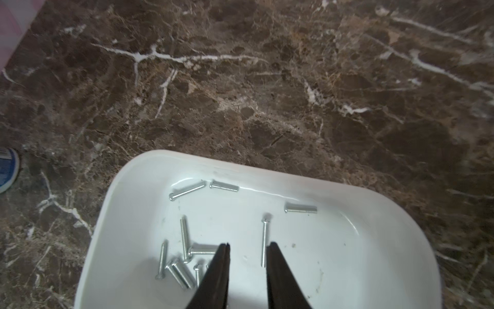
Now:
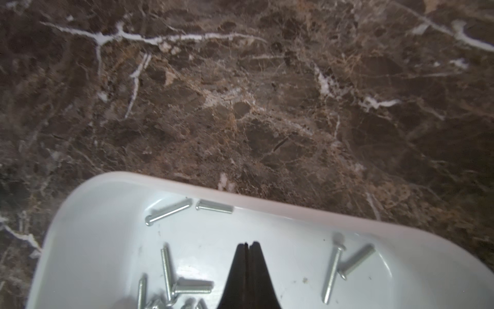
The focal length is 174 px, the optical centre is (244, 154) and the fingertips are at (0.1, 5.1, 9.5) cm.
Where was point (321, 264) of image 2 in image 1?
[306, 232]
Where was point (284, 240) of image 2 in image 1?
[278, 214]
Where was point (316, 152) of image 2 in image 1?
[304, 146]
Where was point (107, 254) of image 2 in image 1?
[141, 218]
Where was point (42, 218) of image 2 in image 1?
[84, 196]
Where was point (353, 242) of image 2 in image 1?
[330, 212]
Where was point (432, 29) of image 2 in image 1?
[394, 55]
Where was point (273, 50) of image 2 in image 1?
[273, 69]
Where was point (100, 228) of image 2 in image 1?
[140, 195]
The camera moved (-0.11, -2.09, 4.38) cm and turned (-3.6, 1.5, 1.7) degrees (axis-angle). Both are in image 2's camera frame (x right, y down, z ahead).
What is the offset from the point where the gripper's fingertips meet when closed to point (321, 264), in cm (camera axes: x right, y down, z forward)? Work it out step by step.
In image 1: (306, 232)
Lens distortion: small
With the camera's turn undone = (306, 232) rotated by (3.6, -1.5, -1.7) degrees = (301, 217)
Shift in y = 217 - 264 = -47 px
Pixels from centre = 217 - 154 = 63 px
Depth = (focal length * move down - pixels from centre * move ahead) / shift = (174 * (-2.09) - 63 * 4.38) / (-47) = (-363.66 - 275.94) / (-47) = -639.6 / (-47) = 13.6 cm
Right of the camera ≈ 6.0 cm
Down from the camera ≈ 8.0 cm
From the fingertips = (right, down, depth) - fingertips = (6.0, 8.0, 13.6) - (0.1, 5.1, 9.5) = (5.9, 2.9, 4.1) cm
Between the fingers? no
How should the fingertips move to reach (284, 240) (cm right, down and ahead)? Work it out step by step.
In image 1: (278, 214)
Lens distortion: small
With the camera's turn undone = (278, 214) rotated by (3.6, -1.5, -1.7) degrees = (274, 201)
Shift in y = 201 - 240 = -39 px
Pixels from centre = 201 - 154 = 47 px
Depth = (focal length * move down - pixels from centre * move ahead) / shift = (174 * (-2.09) - 47 * 4.38) / (-39) = (-363.66 - 205.86) / (-39) = -569.52 / (-39) = 14.6 cm
Right of the camera ≈ 3.3 cm
Down from the camera ≈ 6.7 cm
From the fingertips = (right, down, depth) - fingertips = (3.3, 6.7, 14.6) - (0.1, 5.1, 9.5) = (3.2, 1.6, 5.1) cm
Between the fingers? no
